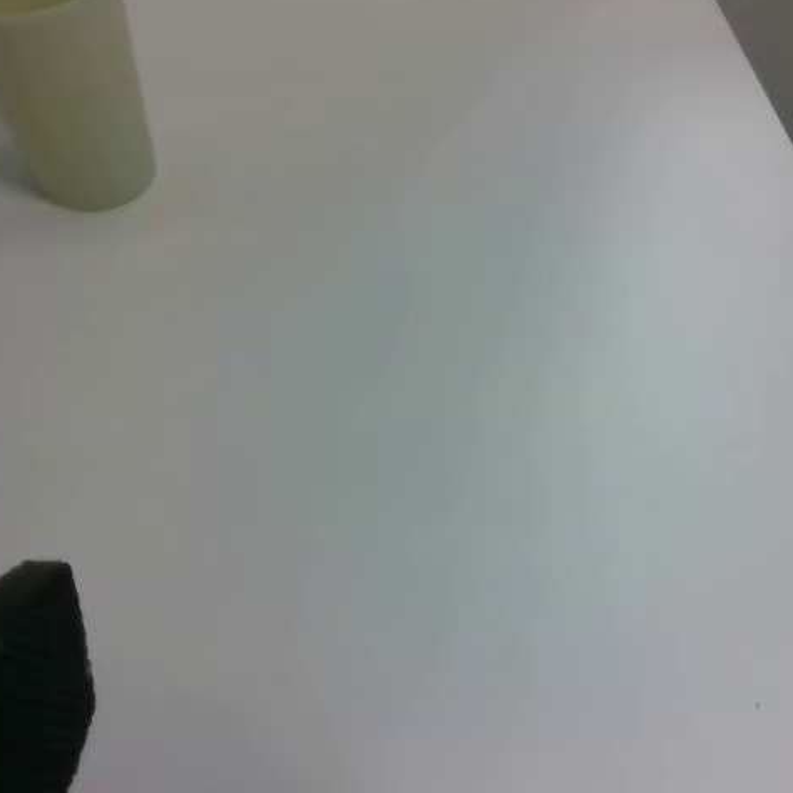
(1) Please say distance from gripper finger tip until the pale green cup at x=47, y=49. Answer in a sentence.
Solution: The distance from the fingertips to the pale green cup at x=47, y=49 is 37.5 centimeters.
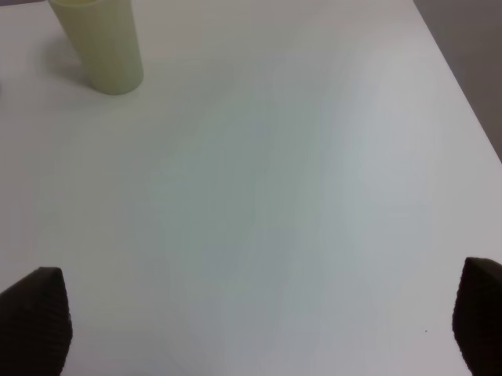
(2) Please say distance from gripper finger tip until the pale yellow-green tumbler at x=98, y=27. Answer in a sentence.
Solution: The distance from the fingertips to the pale yellow-green tumbler at x=98, y=27 is 37.3 centimeters.
